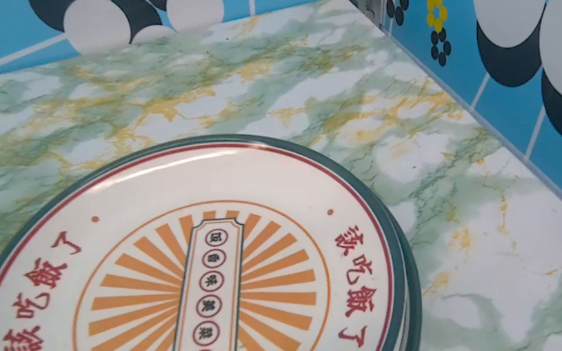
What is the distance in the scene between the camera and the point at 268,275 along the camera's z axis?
0.212m

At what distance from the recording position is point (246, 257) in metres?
0.220

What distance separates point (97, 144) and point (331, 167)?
0.189 m

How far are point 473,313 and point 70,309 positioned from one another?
18.8cm

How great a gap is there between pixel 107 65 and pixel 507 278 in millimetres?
358

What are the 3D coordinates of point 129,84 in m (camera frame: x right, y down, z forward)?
(-0.118, -0.065, 0.402)

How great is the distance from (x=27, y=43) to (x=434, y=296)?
0.421 metres

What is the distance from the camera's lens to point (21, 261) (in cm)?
22.1

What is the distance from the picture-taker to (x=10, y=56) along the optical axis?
46.7cm

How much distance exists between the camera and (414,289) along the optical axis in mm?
191

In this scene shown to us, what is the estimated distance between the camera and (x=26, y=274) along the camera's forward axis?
217mm

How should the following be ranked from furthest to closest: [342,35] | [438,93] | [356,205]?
1. [342,35]
2. [438,93]
3. [356,205]

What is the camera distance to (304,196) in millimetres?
239

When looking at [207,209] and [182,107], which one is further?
[182,107]

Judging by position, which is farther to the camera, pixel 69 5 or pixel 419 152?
pixel 69 5

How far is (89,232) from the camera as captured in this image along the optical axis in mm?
238

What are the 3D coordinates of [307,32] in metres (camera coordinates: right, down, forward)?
(0.029, -0.119, 0.443)

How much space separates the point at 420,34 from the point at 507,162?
0.716ft

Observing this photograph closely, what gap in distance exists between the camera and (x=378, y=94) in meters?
0.362

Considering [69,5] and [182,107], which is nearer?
[182,107]

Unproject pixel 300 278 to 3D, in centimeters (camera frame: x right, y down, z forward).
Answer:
(1.0, 4.5, 20.8)

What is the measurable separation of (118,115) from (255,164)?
16.1 centimetres

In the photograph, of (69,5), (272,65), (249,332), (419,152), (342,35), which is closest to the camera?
(249,332)
